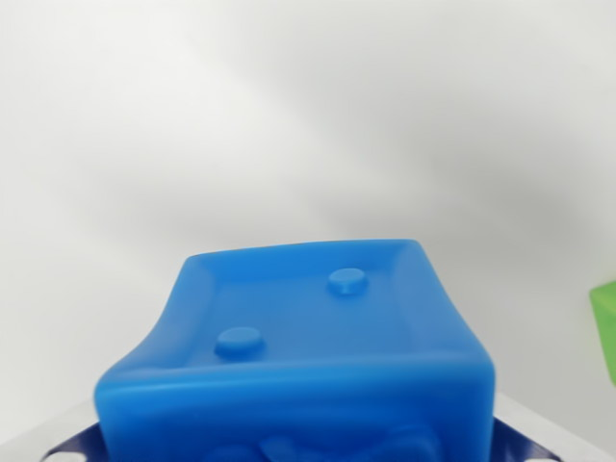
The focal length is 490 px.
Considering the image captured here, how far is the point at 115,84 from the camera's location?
0.659 ft

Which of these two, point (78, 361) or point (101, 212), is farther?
point (78, 361)

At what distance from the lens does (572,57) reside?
0.198 meters

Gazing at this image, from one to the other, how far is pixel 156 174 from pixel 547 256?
17.7cm

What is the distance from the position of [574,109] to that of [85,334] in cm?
24.0

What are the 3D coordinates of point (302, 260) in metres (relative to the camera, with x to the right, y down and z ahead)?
(-0.003, 0.006, 0.104)

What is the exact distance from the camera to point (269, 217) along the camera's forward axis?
216 mm

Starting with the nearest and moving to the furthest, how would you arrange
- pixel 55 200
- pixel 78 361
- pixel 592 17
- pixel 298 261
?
pixel 298 261, pixel 592 17, pixel 55 200, pixel 78 361

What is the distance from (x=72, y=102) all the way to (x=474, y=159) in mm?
170

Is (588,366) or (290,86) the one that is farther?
(588,366)

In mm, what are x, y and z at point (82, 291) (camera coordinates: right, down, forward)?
(-107, 27, 226)

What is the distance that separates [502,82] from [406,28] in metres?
0.045

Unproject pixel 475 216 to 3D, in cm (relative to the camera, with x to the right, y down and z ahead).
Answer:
(7.1, -0.7, 21.6)

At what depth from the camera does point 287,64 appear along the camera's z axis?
7.83 inches

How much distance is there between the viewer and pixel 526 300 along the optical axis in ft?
0.746

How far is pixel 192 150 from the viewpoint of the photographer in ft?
0.683

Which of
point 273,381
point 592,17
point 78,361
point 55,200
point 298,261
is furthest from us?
point 78,361

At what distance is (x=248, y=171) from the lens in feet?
0.691

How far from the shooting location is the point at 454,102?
20.3 cm

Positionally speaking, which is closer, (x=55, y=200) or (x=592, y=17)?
(x=592, y=17)

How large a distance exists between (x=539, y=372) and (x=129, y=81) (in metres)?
0.228

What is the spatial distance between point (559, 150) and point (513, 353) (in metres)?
0.097

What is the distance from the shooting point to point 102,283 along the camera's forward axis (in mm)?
225
